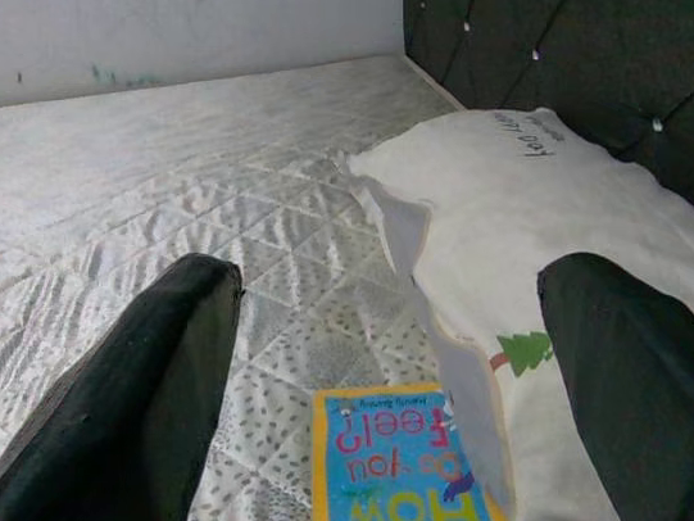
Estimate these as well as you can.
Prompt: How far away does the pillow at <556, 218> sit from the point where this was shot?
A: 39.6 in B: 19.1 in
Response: B

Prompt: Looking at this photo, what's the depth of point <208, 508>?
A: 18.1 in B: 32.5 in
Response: A

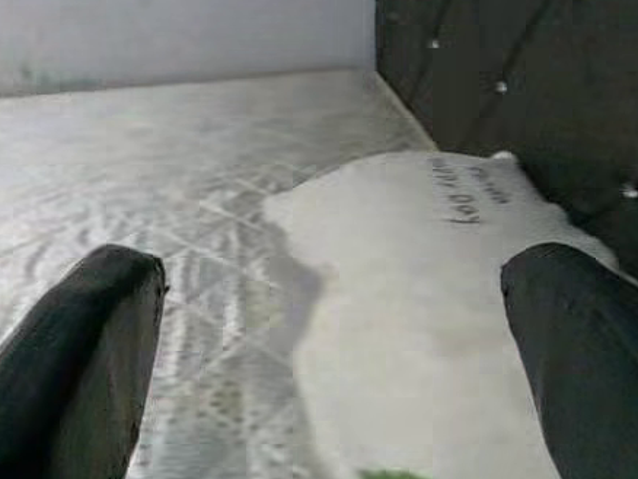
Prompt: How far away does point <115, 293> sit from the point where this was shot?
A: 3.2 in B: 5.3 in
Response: A

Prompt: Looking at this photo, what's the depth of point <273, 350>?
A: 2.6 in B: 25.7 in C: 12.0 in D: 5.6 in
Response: B

